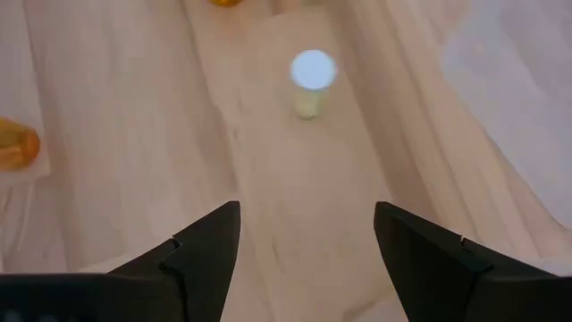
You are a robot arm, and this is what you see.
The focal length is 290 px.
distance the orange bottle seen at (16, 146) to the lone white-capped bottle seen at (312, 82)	22.9 centimetres
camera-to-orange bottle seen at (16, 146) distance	22.0 centimetres
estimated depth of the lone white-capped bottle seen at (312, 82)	17.3 centimetres
